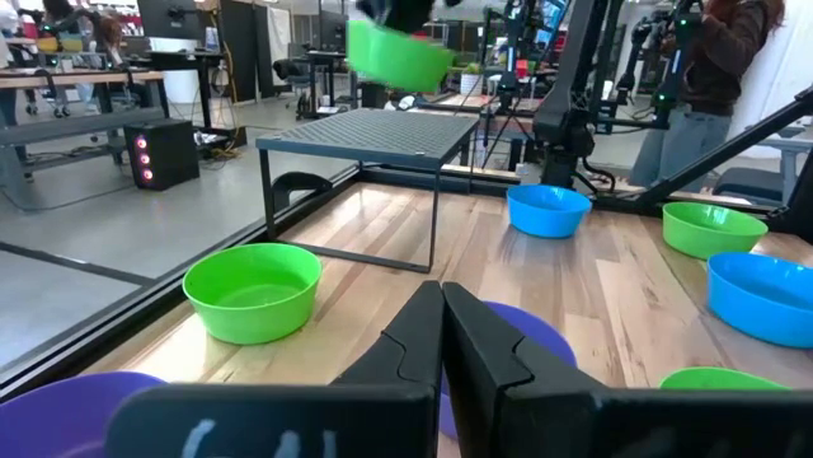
Considering only horizontal position, should the blue bowl near <766, 319> be moved right or left to be centred in the frame?

left

To reach the purple bowl near <549, 332>, does the green bowl near <249, 285> need to go left or right, judging by the image?

right

Check this for me: is the green bowl near <249, 285> narrower than 7.7cm?

No.

